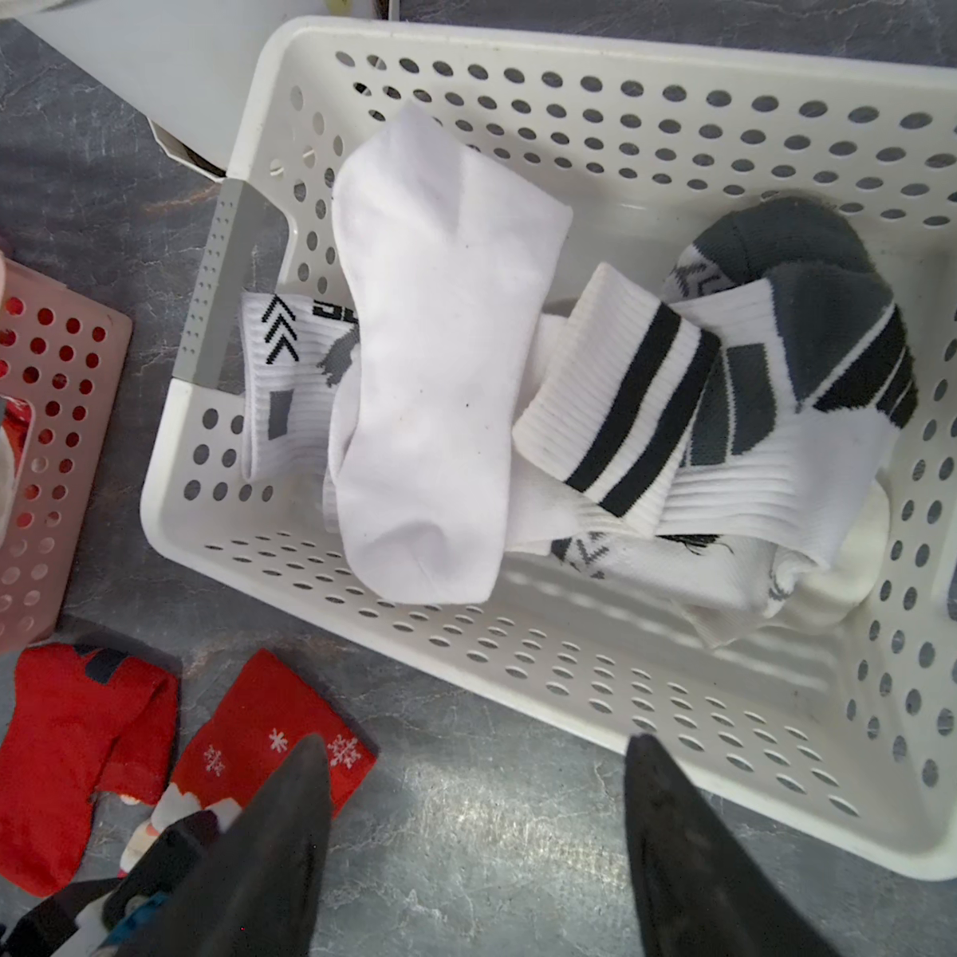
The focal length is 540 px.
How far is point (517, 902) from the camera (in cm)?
24.9
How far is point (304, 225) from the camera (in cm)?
24.6
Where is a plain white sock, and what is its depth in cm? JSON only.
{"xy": [433, 372], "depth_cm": 20.2}
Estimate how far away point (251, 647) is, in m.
0.293
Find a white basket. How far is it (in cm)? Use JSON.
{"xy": [697, 63], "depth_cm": 17.2}
